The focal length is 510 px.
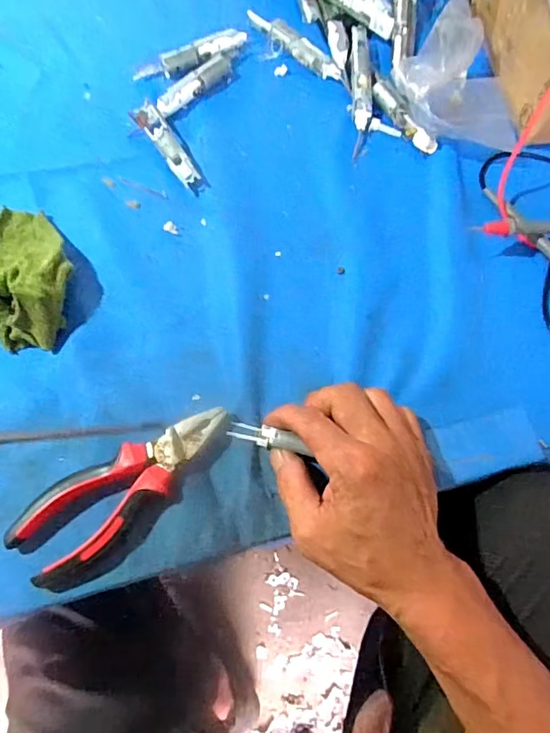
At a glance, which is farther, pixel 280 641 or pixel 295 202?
pixel 280 641

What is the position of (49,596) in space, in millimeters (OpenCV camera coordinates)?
(-146, 149, 332)

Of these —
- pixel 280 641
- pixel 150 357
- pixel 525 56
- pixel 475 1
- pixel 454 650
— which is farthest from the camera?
pixel 280 641

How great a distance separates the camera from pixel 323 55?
19.44 inches

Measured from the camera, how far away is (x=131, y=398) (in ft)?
1.236

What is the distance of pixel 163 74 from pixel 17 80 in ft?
0.478

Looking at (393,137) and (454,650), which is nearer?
(454,650)

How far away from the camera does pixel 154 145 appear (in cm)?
46.4

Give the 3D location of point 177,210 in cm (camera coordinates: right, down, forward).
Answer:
(-8.4, -13.5, 44.5)

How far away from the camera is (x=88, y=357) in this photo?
1.283ft

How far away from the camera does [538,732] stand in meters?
0.269

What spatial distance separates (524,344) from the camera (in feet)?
1.303

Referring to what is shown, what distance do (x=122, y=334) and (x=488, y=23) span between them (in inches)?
17.80

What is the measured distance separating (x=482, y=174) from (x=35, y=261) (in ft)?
1.247

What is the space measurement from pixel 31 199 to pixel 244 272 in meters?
0.205

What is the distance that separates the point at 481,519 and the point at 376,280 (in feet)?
0.648

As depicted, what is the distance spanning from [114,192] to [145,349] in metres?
0.159

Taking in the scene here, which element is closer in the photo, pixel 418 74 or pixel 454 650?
pixel 454 650

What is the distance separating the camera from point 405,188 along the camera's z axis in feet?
1.490

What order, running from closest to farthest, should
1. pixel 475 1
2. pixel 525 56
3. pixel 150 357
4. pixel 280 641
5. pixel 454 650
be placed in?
pixel 454 650 < pixel 150 357 < pixel 525 56 < pixel 475 1 < pixel 280 641

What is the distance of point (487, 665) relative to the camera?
0.911 feet

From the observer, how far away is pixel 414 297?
1.351 feet

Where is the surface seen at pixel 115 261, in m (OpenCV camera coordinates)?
(-0.132, -0.087, 0.426)
